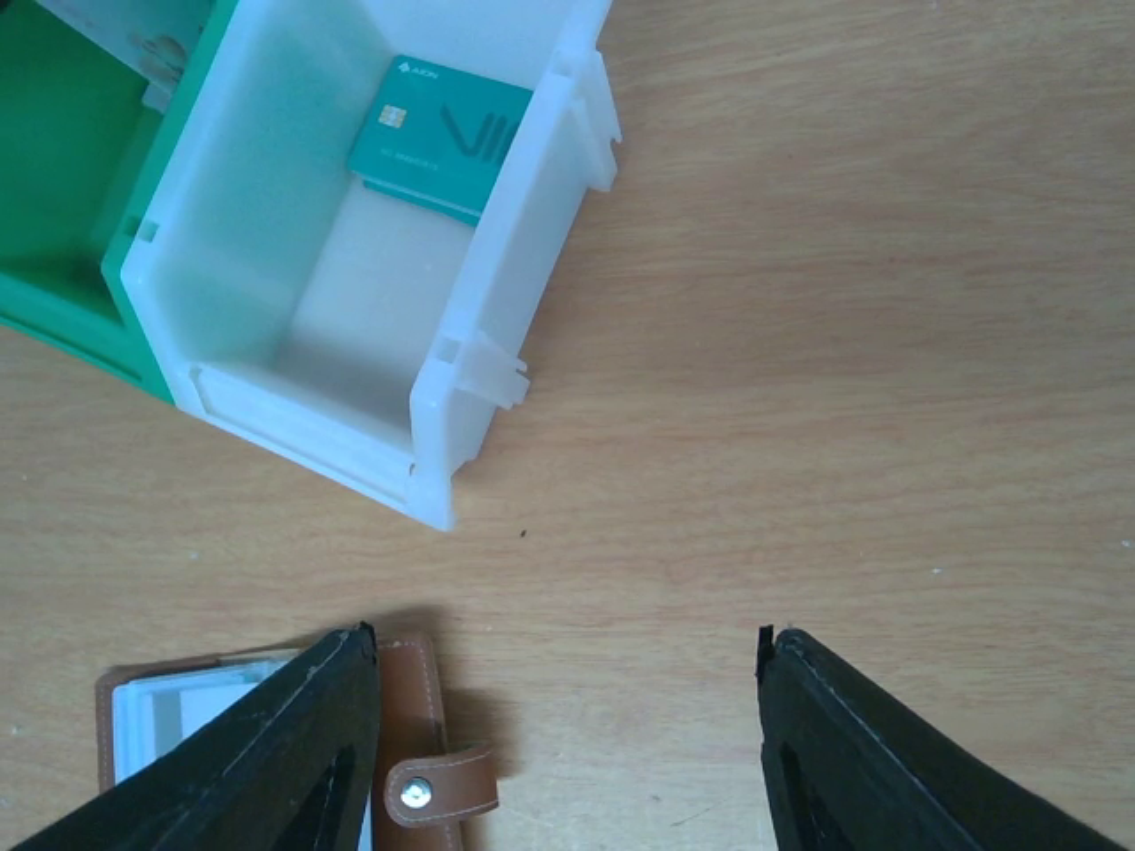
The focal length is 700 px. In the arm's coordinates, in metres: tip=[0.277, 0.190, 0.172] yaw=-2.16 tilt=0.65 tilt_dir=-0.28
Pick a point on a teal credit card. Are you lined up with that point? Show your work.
Teal credit card: pixel (438, 132)
Where the gripper would land, going straight down: (667, 584)
Offset right in the picture ≈ -0.086 m
Offset up in the picture ≈ 0.177 m
Picture right, in the arm's axes = (cos(yaw), sin(yaw)) = (cos(-2.16), sin(-2.16)) = (-0.556, -0.831)
Picture up, in the arm's axes = (-sin(yaw), cos(yaw)) = (0.831, -0.556)
Move = offset right × picture right + offset up × picture up = -0.086 × (-0.556, -0.831) + 0.177 × (0.831, -0.556) = (0.195, -0.027) m
New position = tip + move = (0.277, 0.190) + (0.195, -0.027) = (0.472, 0.163) m
Distance to move = √(0.195² + (-0.027)²) = 0.197 m
Lined up (within 0.02 m)? 0.197 ≥ 0.02, so no
